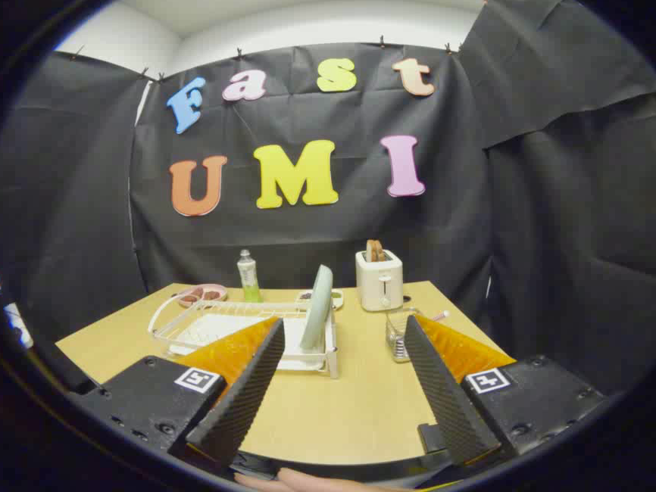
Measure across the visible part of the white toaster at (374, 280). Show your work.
Real size: about 13.0 cm
Edges: (357, 281), (402, 279)
Size in the image = sqrt((402 - 357)^2 + (281 - 279)^2) = 45 px
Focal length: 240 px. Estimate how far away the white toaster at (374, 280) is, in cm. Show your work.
Distance = focal length * real size / size in the image = 240 * 13.0 / 45 = 69.3 cm
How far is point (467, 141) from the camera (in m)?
1.010
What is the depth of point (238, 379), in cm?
7.1
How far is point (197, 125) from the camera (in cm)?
96.0
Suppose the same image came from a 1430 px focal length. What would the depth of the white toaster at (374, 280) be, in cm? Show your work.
Distance = focal length * real size / size in the image = 1430 * 13.0 / 45 = 413.1 cm
